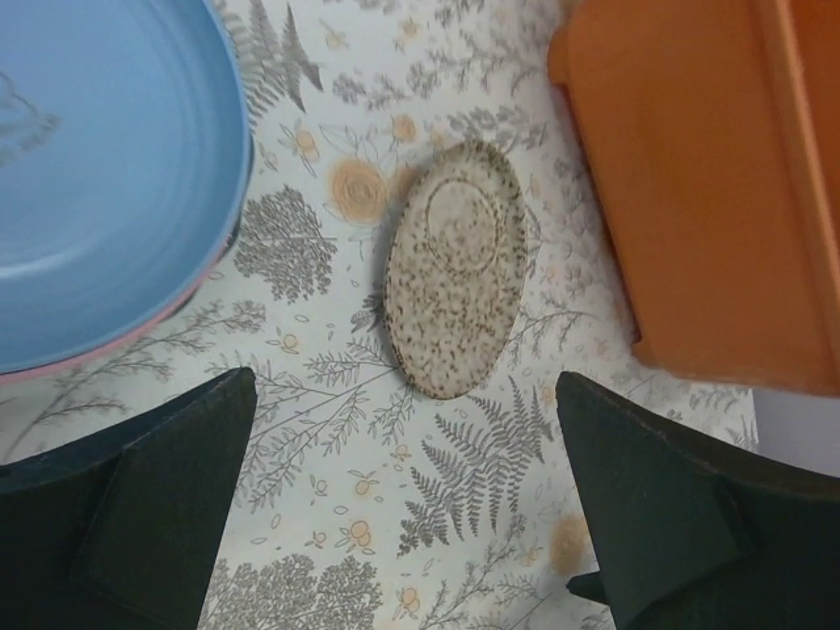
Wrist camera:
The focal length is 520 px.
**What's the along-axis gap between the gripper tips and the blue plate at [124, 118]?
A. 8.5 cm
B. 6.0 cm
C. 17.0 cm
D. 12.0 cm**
D.

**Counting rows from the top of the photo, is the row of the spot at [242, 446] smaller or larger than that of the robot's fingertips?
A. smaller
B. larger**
B.

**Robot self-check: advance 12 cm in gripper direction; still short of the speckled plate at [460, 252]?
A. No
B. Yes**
B.

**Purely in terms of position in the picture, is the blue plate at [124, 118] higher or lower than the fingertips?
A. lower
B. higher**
B.

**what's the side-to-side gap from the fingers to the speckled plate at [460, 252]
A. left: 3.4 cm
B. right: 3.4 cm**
B.

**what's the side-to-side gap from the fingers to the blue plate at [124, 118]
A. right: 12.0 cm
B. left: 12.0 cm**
B.

